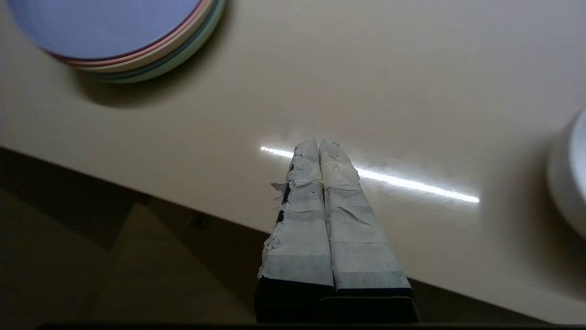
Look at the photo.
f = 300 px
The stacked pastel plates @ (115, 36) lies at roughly 11.1 in from the camera.
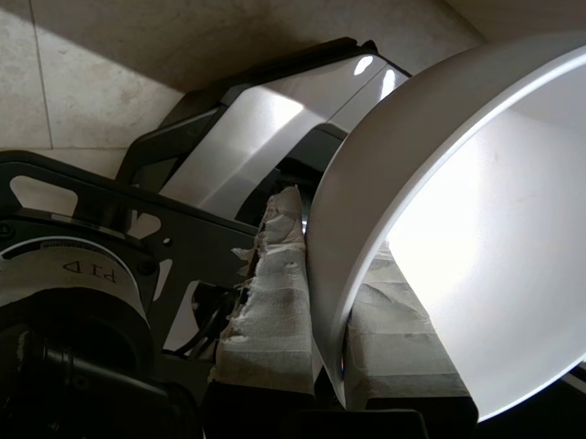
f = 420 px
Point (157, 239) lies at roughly 10.9 in from the camera.
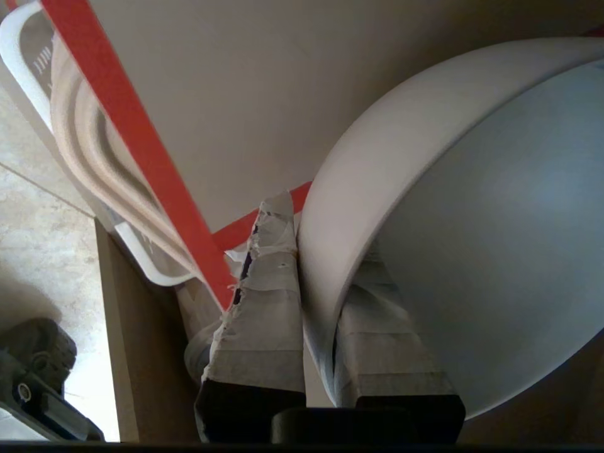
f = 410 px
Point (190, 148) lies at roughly 4.8 in from the camera.
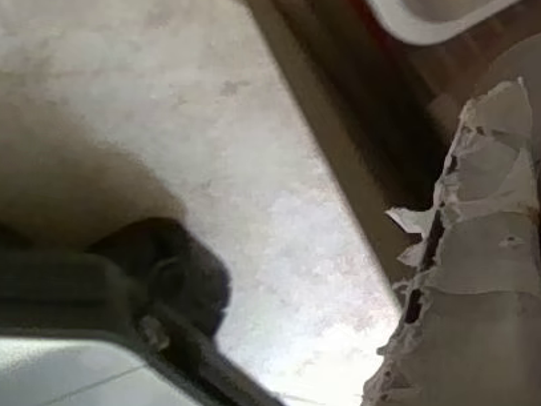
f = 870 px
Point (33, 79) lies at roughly 26.2 in from the camera.
